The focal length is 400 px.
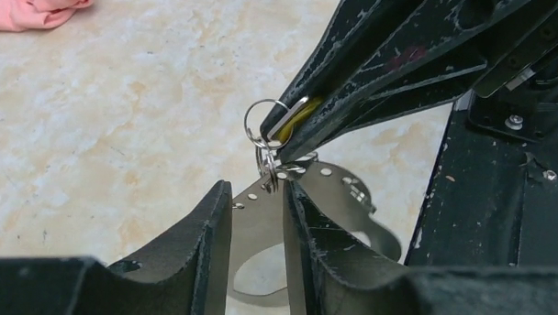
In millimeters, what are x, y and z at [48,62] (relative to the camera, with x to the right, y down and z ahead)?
(-246, -101, 402)

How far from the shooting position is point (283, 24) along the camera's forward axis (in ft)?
1.49

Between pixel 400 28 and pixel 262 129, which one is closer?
pixel 400 28

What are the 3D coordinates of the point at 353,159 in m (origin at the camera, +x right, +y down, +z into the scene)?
(0.060, 0.002, 0.326)

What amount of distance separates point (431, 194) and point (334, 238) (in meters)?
0.23

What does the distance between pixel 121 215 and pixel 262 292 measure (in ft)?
0.39

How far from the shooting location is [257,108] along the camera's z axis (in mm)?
363

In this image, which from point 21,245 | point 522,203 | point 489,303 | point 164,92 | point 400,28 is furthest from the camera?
point 164,92

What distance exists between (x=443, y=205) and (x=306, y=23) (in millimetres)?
264

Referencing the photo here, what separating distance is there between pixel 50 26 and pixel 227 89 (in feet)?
0.78

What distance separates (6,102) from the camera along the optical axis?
0.36 m

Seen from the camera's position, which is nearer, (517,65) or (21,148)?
(517,65)

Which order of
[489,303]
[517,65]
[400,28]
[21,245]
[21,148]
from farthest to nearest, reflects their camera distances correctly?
1. [21,148]
2. [21,245]
3. [517,65]
4. [400,28]
5. [489,303]

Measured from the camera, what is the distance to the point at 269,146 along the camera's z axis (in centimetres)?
14.4

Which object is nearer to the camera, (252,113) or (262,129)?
(262,129)

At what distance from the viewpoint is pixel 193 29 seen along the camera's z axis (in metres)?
0.45

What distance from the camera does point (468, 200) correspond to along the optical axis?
30.1 centimetres

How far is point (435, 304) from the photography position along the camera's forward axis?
36 millimetres

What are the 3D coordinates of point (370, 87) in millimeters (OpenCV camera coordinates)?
(28, -21, 122)

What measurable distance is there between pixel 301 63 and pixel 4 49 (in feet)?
1.08

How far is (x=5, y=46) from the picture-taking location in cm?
42.1

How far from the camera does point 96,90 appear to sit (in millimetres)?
375

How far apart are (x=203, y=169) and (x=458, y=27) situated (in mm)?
242
